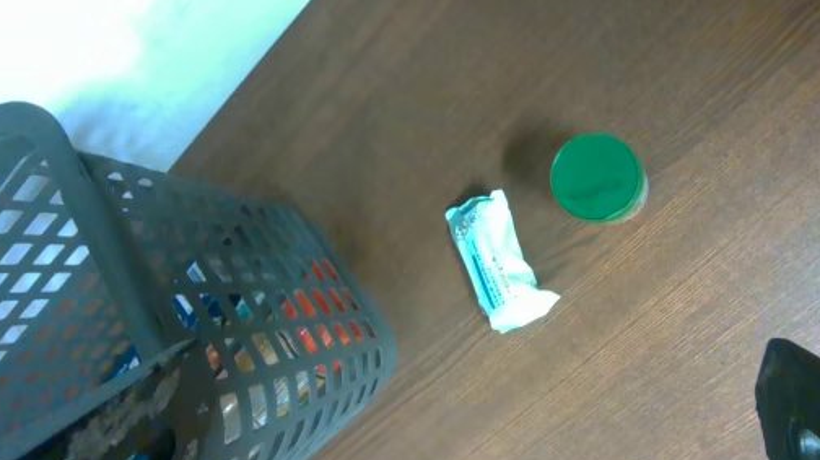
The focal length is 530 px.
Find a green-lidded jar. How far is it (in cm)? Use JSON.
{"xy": [597, 177], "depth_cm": 38.9}
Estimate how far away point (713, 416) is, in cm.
41.7
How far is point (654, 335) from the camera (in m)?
0.440
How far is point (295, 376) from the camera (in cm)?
34.9
